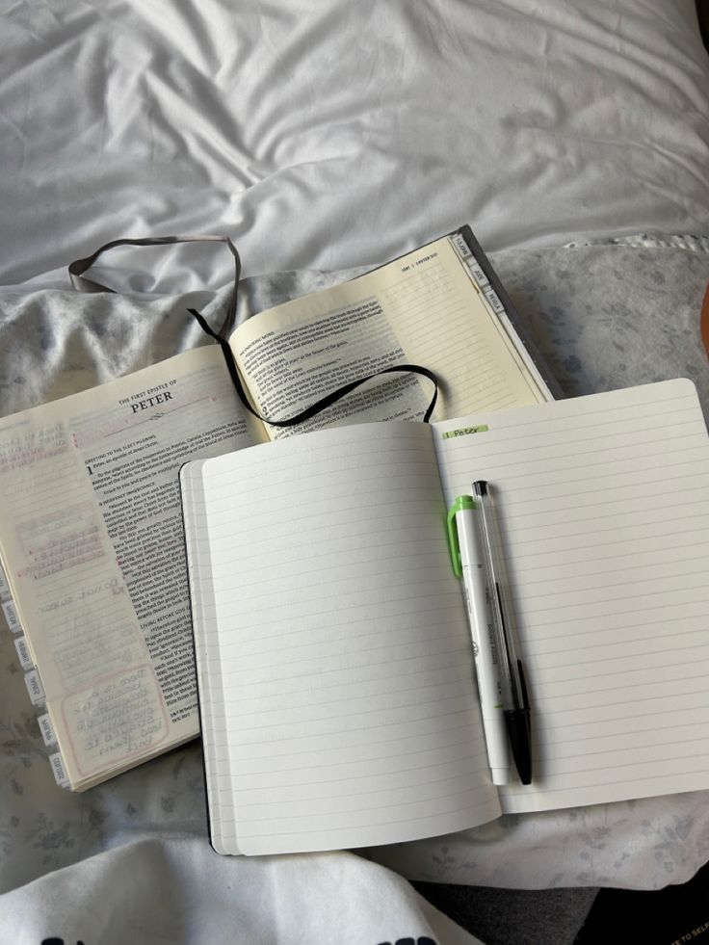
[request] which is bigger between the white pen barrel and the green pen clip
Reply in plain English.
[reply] The white pen barrel is the bigger object.
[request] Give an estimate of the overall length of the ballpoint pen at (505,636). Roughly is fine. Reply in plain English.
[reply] I make the ballpoint pen at (505,636) about 147 millimetres.
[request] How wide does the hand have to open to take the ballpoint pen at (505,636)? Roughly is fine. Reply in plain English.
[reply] Around 8 millimetres, I'd say.
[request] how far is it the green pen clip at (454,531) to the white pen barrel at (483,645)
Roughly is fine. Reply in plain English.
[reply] My estimate is 59 millimetres.
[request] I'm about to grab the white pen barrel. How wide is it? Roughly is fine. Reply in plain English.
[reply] Just about 10 millimetres.
